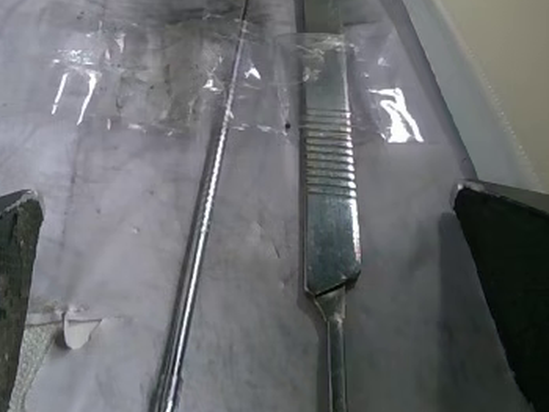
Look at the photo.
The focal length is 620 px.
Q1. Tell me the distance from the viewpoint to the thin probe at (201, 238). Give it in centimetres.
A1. The image puts the thin probe at (201, 238) at a depth of 9.7 centimetres.

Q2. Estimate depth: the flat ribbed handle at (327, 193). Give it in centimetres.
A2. From the viewpoint of this photo, the flat ribbed handle at (327, 193) is 10.2 centimetres away.

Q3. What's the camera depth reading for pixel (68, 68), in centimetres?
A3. Pixel (68, 68) has a depth from the camera of 11.3 centimetres.

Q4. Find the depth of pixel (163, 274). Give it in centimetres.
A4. Pixel (163, 274) sits 9.4 centimetres from the camera.

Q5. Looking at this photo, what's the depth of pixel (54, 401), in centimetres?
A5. The camera's distance to pixel (54, 401) comes out to 8.0 centimetres.

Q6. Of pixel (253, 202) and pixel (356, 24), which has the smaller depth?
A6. For pixel (253, 202) versus pixel (356, 24), closer to the camera is pixel (253, 202).

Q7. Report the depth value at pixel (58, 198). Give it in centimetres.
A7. Pixel (58, 198) appears at a camera distance of 10.0 centimetres.

